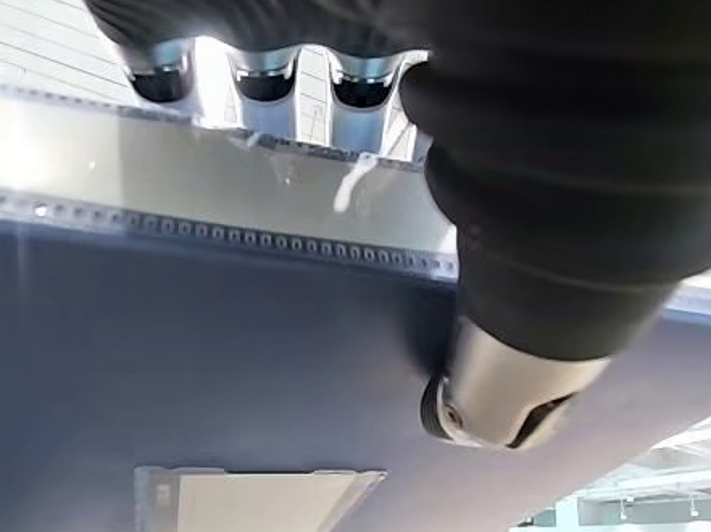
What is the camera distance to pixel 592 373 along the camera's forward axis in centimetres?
8.3

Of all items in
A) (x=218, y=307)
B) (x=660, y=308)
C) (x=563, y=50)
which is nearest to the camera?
(x=563, y=50)

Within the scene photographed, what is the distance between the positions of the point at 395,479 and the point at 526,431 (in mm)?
71

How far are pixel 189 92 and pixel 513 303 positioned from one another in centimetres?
9.5

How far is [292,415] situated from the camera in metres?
0.126

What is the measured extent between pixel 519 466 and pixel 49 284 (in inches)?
5.51

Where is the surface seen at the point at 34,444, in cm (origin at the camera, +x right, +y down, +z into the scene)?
(-8.2, 4.6, 12.1)

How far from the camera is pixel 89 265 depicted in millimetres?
92

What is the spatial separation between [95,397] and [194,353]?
1.08 inches

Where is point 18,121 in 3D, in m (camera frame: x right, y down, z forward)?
(-0.069, -0.030, 0.102)

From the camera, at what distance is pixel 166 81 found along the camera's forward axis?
0.118m

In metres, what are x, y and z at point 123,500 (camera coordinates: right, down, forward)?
(-0.071, 0.072, 0.144)

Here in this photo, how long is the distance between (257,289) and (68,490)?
0.317 feet

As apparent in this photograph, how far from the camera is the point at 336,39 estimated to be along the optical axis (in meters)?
0.105

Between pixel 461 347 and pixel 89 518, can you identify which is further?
pixel 89 518

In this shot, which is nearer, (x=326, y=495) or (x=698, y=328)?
(x=698, y=328)

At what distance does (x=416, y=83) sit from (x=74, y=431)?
113 millimetres

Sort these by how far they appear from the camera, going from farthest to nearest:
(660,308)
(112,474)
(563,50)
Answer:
(112,474) > (660,308) > (563,50)

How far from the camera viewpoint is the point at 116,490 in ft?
0.459

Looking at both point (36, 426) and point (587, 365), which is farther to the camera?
point (36, 426)

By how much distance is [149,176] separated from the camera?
0.100 meters

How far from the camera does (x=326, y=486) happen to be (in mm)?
150

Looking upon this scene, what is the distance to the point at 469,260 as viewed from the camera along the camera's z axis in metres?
0.080
